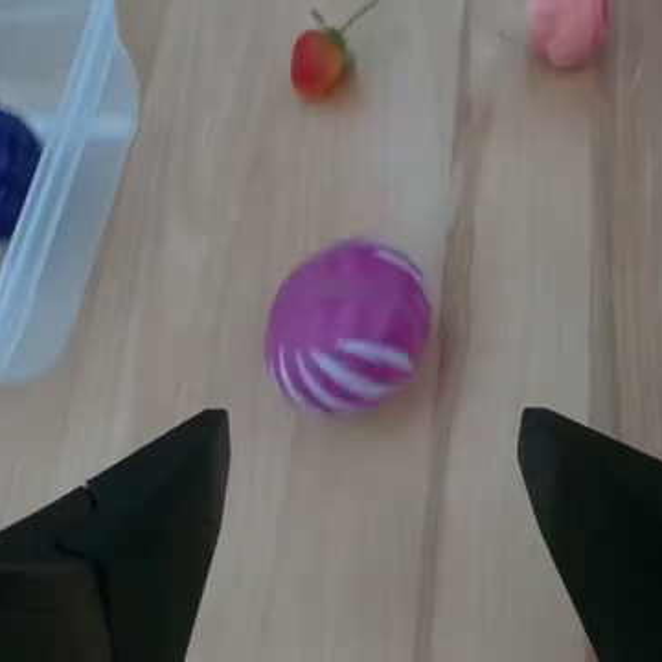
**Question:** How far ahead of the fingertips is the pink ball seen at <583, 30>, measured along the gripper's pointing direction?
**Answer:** 12.6 centimetres

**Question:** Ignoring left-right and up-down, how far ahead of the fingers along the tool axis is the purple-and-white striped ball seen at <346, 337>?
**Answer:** 5.5 centimetres

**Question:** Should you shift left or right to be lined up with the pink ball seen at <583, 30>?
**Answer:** right

